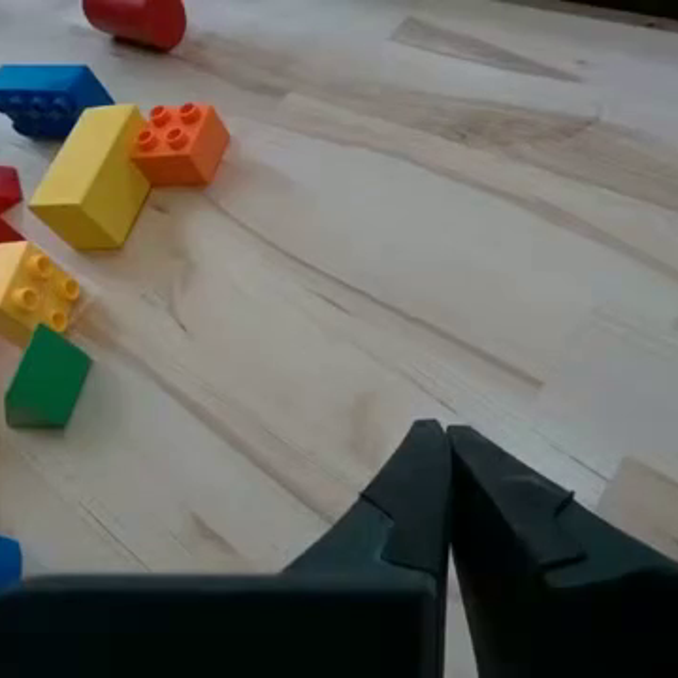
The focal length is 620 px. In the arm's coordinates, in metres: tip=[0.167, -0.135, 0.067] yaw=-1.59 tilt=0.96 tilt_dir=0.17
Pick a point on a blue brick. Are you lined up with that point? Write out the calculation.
Blue brick: pixel (38, 95)
Going straight down, the gripper lands at: (499, 556)
Gap right in the image ≈ -0.204 m
Gap up in the image ≈ 0.226 m
Image right, in the arm's axes = (cos(yaw), sin(yaw)) = (cos(-1.59), sin(-1.59)) = (-0.019, -1.000)
Image up, in the arm's axes = (-sin(yaw), cos(yaw)) = (1.000, -0.019)
Move = gap right × image right + gap up × image up = -0.204 × (-0.019, -1.000) + 0.226 × (1.000, -0.019) = (0.230, 0.200) m
New position = tip + move = (0.167, -0.135) + (0.230, 0.200) = (0.397, 0.065) m
Distance to move = √(0.230² + 0.200²) = 0.305 m
Lined up (within 0.02 m)? 0.305 ≥ 0.02, so no
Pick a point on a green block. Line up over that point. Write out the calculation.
Green block: pixel (51, 373)
Going straight down, the gripper lands at: (499, 556)
Gap right in the image ≈ -0.157 m
Gap up in the image ≈ 0.071 m
Image right, in the arm's axes = (cos(yaw), sin(yaw)) = (cos(-1.59), sin(-1.59)) = (-0.019, -1.000)
Image up, in the arm's axes = (-sin(yaw), cos(yaw)) = (1.000, -0.019)
Move = gap right × image right + gap up × image up = -0.157 × (-0.019, -1.000) + 0.071 × (1.000, -0.019) = (0.074, 0.156) m
New position = tip + move = (0.167, -0.135) + (0.074, 0.156) = (0.241, 0.021) m
Distance to move = √(0.074² + 0.156²) = 0.173 m
Lined up before the move (within 0.02 m)? 0.173 ≥ 0.02, so no
